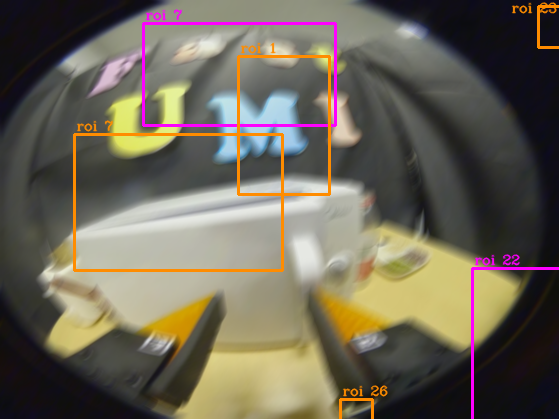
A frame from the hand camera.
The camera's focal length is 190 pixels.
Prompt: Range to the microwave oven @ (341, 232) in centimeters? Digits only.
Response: 22.3

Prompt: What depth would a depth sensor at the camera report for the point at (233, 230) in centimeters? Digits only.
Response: 14.7

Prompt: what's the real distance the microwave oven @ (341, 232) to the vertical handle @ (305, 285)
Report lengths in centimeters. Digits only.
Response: 10.5

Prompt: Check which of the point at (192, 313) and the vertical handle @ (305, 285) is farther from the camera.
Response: vertical handle @ (305, 285)

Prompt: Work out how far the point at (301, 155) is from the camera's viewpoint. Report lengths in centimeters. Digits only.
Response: 74.5

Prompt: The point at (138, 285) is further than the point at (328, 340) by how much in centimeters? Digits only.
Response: 7.2

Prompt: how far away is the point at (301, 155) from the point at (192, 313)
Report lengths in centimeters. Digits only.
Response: 74.5

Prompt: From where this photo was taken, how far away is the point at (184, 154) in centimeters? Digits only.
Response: 58.6

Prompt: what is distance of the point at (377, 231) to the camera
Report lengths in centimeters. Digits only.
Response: 33.3

